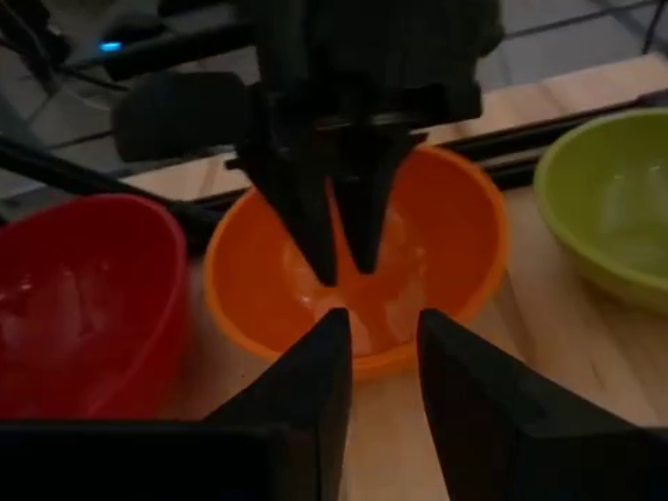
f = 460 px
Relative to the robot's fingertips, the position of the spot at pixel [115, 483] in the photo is lower.
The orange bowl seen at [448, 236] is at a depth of 36 cm.
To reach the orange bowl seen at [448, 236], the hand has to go right.
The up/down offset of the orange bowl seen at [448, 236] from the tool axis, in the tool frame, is 6 cm down.
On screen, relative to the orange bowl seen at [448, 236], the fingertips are lower.
